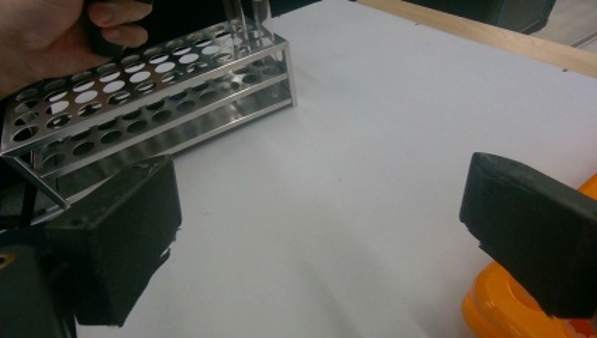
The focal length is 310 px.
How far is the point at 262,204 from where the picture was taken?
248 millimetres

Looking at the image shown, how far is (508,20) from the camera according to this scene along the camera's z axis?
4.670ft

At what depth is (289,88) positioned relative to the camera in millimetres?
322

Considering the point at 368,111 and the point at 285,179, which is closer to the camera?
the point at 285,179

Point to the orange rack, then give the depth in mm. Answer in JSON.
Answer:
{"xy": [506, 313], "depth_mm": 130}

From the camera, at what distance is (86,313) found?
60 mm

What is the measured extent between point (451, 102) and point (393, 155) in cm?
10.2

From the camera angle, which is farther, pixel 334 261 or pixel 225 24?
pixel 225 24

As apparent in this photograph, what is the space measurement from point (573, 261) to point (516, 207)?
0.015 metres

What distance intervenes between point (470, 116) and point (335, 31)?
25.6 centimetres

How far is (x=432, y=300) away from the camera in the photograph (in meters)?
0.182

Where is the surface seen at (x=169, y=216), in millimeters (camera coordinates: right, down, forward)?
(-34, 12, 82)

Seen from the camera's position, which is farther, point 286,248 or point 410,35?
point 410,35

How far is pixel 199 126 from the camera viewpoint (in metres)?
0.301

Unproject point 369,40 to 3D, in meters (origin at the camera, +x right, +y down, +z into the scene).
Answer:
(0.102, -0.183, 0.429)

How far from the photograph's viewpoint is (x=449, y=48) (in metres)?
0.387

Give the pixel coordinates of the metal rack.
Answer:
(147, 106)

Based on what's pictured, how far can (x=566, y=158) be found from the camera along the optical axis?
24.4cm

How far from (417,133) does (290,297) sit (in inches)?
7.41
